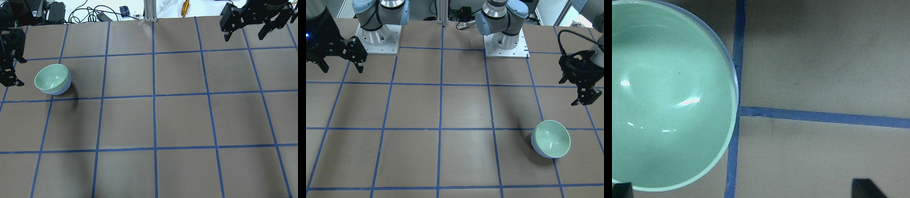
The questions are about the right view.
gripper axis vs the green bowl @ <641, 124>: inside 4 centimeters? (Y/N)
=> N
After going 8.8 centimeters forward, am I still short of the green bowl @ <641, 124>? (Y/N)
=> Y
